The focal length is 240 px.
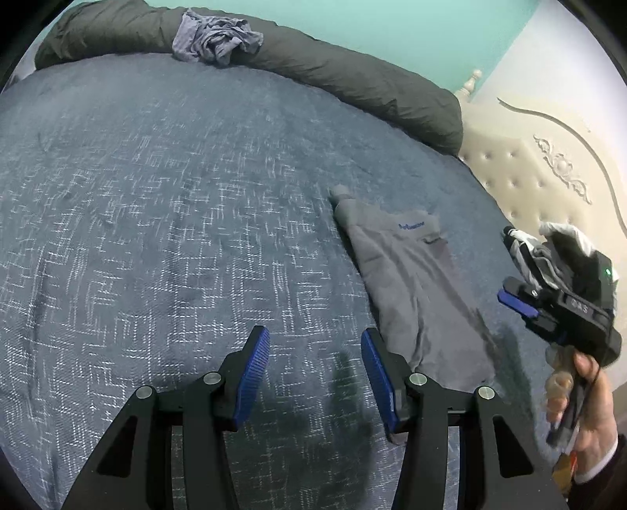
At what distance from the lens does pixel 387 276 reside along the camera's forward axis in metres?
0.20

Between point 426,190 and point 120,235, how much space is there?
0.52m

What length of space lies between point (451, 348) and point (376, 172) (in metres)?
0.30

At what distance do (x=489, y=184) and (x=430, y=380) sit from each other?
1.14 meters

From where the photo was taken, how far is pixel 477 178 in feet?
2.91

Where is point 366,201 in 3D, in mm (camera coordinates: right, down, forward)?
(64, -79, 284)

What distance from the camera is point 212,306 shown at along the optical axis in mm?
125

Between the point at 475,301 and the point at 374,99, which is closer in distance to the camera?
the point at 475,301

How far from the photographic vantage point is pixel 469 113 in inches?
34.48

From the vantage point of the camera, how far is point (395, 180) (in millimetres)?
396

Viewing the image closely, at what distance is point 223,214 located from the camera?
0.17 m

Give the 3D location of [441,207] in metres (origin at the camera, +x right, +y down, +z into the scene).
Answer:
(0.259, -0.120, 0.437)

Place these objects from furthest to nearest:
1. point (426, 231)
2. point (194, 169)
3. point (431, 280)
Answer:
point (426, 231)
point (431, 280)
point (194, 169)

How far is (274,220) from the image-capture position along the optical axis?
7.37 inches

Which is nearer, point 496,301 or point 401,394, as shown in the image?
point 401,394

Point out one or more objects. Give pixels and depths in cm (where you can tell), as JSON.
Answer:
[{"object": "grey garment", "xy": [415, 283], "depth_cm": 21.3}, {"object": "dark rolled duvet", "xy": [352, 74], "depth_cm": 60.7}, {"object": "cream tufted headboard", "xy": [540, 165]}, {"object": "blue-grey blanket", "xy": [156, 195], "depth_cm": 14.6}, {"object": "crumpled lilac-grey garment", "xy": [215, 37]}]

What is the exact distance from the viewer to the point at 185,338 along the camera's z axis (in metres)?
0.11

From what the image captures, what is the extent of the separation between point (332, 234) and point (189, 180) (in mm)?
132
